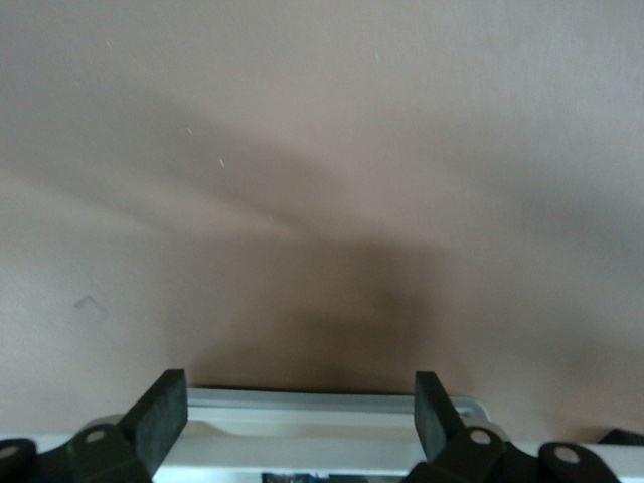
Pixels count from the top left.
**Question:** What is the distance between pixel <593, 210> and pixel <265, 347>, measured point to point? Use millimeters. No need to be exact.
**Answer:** 260 mm

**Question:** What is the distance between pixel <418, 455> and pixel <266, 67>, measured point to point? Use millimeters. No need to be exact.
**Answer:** 205 mm

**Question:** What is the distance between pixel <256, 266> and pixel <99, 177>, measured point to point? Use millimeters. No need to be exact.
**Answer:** 118 mm

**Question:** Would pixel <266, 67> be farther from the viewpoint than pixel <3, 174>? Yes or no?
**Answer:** no

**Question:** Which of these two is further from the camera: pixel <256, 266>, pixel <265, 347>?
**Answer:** pixel <265, 347>

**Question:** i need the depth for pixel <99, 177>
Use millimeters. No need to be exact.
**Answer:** 252 mm

